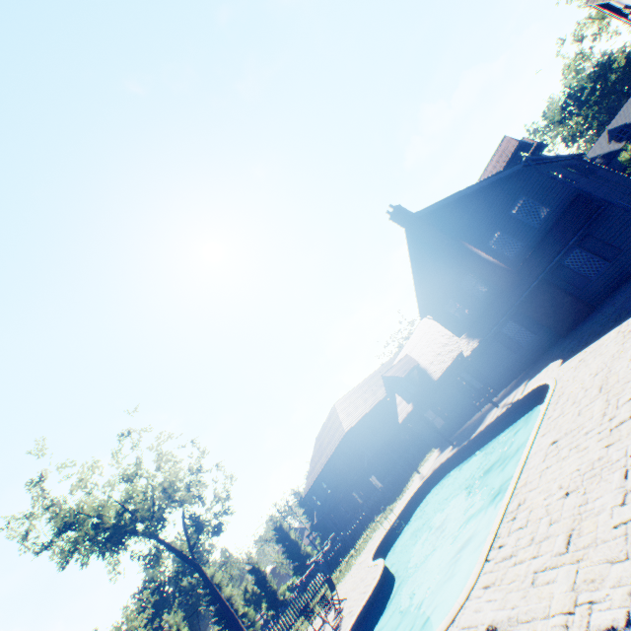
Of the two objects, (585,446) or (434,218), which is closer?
(585,446)

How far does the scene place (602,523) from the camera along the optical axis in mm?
4801

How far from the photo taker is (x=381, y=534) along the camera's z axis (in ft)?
62.3

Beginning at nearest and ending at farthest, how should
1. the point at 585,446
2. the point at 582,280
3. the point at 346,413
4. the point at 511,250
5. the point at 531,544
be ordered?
the point at 531,544
the point at 585,446
the point at 582,280
the point at 511,250
the point at 346,413

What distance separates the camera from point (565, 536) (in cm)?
527

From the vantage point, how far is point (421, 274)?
21750mm

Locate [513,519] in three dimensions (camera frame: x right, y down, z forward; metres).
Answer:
(4.49, 4.62, 7.16)

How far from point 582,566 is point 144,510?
3062cm

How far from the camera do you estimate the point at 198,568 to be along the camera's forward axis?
93.4 ft

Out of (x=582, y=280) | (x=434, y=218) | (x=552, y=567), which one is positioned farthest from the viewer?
(x=434, y=218)

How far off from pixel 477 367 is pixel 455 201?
10.9 metres

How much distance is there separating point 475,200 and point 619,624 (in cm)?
1840

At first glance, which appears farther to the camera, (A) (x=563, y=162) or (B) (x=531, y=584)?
(A) (x=563, y=162)

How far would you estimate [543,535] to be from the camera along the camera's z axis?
578 centimetres

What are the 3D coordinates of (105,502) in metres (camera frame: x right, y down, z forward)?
(-19.47, 17.28, 29.19)

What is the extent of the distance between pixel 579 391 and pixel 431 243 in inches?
493

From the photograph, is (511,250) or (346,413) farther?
(346,413)

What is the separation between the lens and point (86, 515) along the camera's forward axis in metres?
27.2

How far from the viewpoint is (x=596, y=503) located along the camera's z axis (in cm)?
523

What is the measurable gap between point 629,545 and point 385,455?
3163 cm

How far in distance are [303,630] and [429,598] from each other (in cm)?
809

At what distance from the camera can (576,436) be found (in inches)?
297

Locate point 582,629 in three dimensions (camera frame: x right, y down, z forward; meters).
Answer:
(3.23, 3.80, 3.82)
